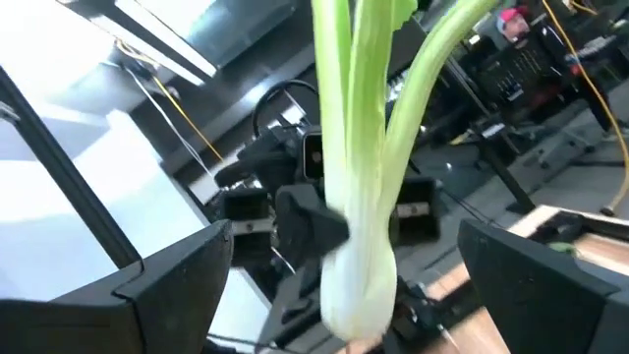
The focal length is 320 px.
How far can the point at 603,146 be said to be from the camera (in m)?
2.756

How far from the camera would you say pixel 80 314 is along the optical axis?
1.83 inches

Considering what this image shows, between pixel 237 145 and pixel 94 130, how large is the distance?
1.422 m

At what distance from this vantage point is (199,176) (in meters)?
3.648

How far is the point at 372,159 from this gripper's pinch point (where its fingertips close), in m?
0.044

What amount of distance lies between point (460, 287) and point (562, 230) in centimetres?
21.7

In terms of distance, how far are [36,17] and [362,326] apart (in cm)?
303.1

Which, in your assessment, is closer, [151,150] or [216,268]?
[216,268]

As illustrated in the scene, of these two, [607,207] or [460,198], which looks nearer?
[607,207]

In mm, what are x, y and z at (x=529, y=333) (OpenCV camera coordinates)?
(50, 38, 76)

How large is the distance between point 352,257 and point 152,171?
3.901 metres

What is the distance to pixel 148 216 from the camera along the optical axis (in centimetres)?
325.3

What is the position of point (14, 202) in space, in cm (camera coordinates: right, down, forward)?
(-220.8, 18.0, 226.6)

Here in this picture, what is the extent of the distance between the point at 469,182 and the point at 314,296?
289.5cm

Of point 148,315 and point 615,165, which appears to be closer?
point 148,315

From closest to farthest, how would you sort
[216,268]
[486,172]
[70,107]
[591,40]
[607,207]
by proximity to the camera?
[216,268] → [607,207] → [591,40] → [70,107] → [486,172]

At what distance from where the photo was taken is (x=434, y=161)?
11.398 feet

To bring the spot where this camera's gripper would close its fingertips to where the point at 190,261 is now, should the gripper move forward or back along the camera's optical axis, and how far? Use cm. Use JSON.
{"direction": "back", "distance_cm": 3.3}

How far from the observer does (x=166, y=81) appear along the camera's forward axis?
11.554 ft

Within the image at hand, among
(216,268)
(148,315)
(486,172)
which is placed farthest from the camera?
(486,172)

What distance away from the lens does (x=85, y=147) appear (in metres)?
3.123

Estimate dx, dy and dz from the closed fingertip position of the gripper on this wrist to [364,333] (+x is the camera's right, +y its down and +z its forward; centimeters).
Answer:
(0.8, 5.0, 2.8)

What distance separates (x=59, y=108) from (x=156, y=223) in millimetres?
1365

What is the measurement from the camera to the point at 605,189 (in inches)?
86.84

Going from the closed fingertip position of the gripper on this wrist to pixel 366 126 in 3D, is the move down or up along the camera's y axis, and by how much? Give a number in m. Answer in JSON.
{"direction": "up", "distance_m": 0.041}

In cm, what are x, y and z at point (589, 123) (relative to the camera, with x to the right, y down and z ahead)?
(253.5, -50.7, 297.6)

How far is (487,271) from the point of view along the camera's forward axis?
90 mm
